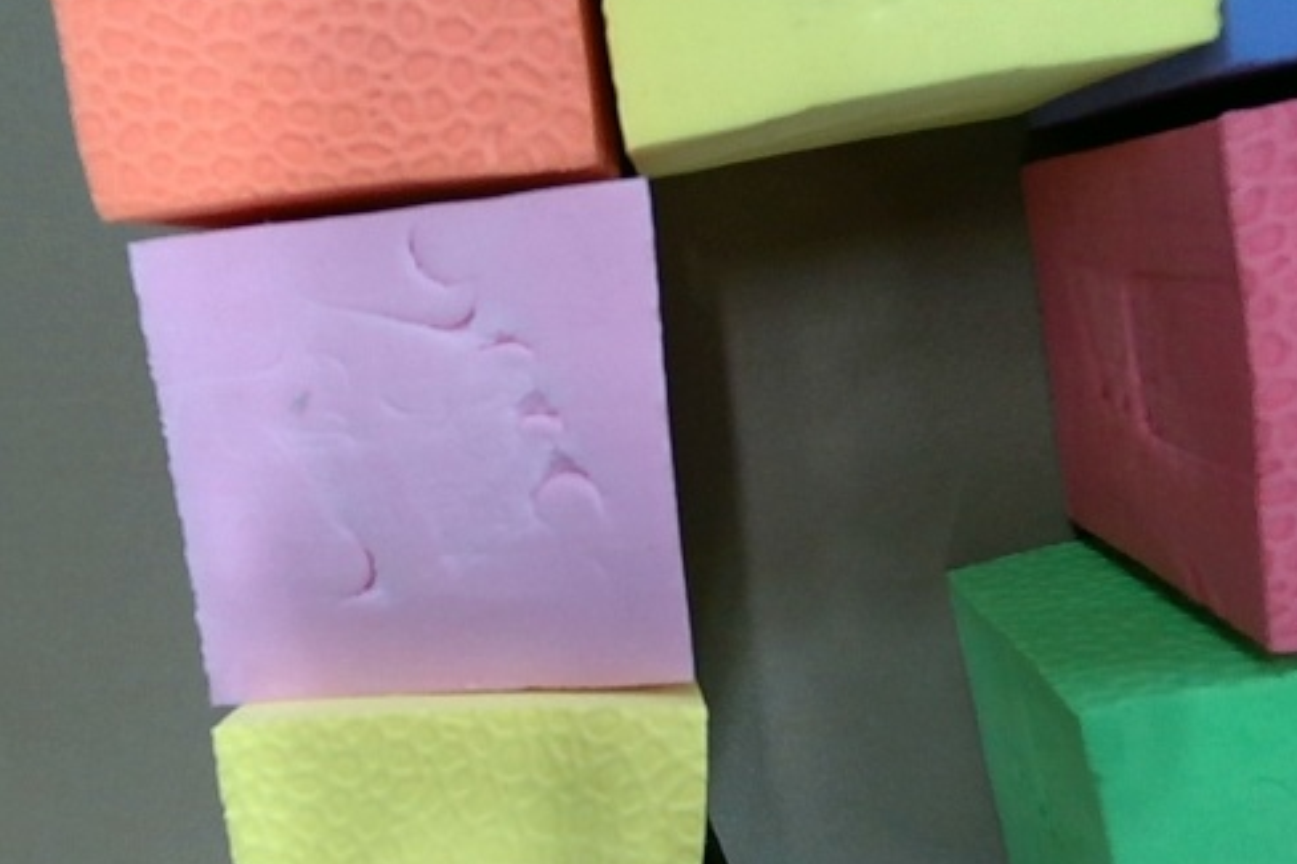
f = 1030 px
If a cursor moved straight across the picture from right to left, would it pass the green block at (x=1197, y=788) before the pink block at (x=418, y=402)?
yes

If the camera photo were rotated 360 degrees, which side of the orange block at (x=312, y=19) would the green block at (x=1197, y=788) appear on: right or left?
right

